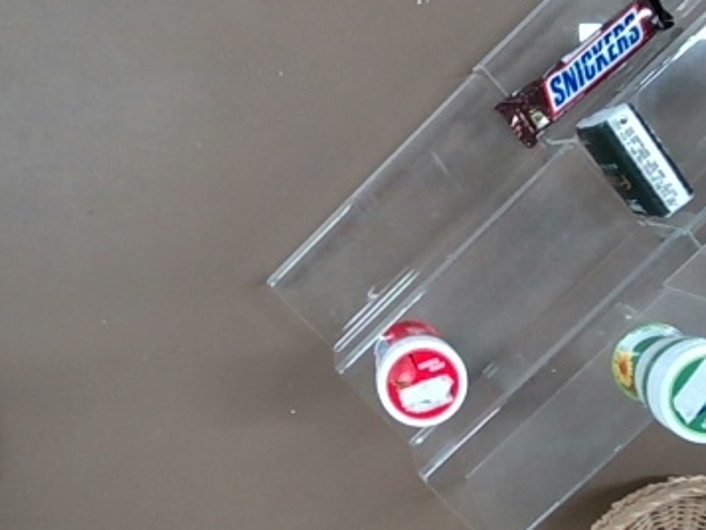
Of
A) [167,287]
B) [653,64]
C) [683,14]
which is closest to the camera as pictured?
[653,64]

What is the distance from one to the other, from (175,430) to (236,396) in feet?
0.192

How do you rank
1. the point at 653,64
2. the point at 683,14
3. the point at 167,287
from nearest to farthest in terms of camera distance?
the point at 653,64 → the point at 683,14 → the point at 167,287

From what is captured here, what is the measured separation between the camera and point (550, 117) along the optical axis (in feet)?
1.672

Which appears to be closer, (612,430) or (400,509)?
(612,430)

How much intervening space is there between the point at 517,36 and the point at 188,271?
30.9 cm

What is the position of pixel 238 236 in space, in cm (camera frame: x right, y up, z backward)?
(-9.0, 2.2, -61.9)

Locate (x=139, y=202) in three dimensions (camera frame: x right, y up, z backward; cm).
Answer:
(-16.8, 4.9, -61.6)

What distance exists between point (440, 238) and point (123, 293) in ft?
0.836

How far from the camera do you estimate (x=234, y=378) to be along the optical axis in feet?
2.069

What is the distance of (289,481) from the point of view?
63.9 cm

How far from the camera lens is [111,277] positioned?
24.48 inches

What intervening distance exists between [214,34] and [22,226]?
0.697 ft

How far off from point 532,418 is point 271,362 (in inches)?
8.42

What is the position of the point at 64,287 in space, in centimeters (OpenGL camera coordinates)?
(-23.0, -1.8, -62.2)

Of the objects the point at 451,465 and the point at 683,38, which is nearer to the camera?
the point at 683,38

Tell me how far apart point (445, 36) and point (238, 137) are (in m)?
0.176

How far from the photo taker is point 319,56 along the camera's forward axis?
603 millimetres

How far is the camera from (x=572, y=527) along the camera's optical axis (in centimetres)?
66.1

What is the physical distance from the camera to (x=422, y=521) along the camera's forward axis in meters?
0.643

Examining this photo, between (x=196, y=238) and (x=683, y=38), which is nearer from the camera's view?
(x=683, y=38)

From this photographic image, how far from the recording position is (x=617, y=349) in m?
0.466

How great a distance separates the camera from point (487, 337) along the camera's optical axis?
623mm
